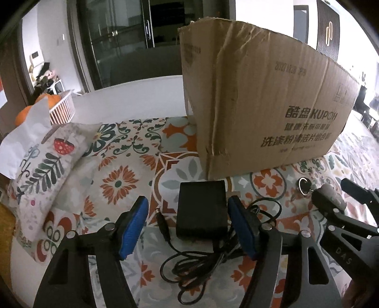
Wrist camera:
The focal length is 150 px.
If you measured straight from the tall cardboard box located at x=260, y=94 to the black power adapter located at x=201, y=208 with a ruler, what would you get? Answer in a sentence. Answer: It comes to 3.8 in.
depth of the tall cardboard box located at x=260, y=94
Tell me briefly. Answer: 3.3 in, roughly.
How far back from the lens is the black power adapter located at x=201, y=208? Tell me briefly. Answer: Roughly 4.5 in from the viewpoint.
